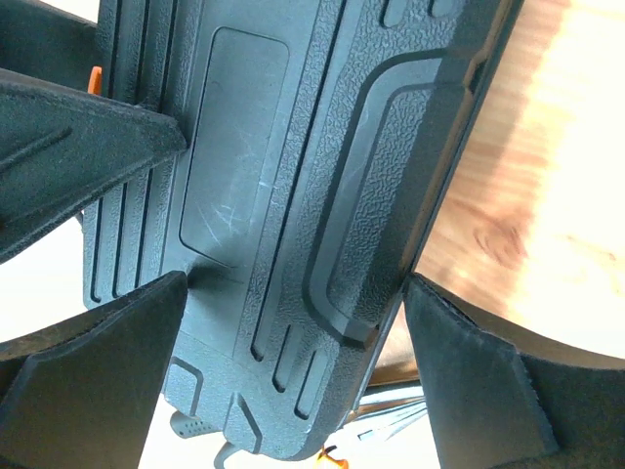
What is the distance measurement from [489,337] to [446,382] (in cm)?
2.8

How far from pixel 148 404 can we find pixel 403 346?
0.126 metres

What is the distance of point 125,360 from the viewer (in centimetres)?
10.2

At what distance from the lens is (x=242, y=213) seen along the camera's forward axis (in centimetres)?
13.4

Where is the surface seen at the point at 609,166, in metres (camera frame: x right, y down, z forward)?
(0.117, -0.025, 0.146)

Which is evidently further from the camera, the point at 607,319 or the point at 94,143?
the point at 607,319

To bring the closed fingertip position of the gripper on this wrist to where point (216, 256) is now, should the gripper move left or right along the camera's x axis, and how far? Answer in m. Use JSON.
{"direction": "left", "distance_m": 0.029}

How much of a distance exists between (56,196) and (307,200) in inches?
3.17

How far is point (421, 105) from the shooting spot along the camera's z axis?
0.105m

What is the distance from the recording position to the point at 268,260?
0.134 meters

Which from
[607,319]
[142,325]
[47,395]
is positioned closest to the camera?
[47,395]

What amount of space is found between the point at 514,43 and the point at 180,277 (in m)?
0.159

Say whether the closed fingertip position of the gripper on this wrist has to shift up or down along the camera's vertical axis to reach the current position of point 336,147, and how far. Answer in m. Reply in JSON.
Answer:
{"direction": "up", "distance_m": 0.045}

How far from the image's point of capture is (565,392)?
5.7 centimetres

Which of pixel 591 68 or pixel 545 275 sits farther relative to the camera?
pixel 545 275

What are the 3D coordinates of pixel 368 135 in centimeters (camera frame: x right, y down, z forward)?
(1.7, -2.8, 11.2)

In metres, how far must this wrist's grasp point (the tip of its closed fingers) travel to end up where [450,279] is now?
0.079

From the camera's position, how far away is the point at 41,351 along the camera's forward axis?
7.3 cm

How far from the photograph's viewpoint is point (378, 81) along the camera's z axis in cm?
10.7

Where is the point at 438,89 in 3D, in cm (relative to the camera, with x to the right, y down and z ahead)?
(3.5, -3.9, 10.3)

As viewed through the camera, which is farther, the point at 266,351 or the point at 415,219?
the point at 266,351

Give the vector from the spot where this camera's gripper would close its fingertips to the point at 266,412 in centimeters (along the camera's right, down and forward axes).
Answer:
(-1.1, 5.2, 0.0)

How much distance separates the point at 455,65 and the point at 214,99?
7.7 centimetres

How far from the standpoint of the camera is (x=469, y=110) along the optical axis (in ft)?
0.370

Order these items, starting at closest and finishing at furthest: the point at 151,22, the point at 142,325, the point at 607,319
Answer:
the point at 142,325
the point at 151,22
the point at 607,319

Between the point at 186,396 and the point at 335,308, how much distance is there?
8.4cm

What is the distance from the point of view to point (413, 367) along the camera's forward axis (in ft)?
0.640
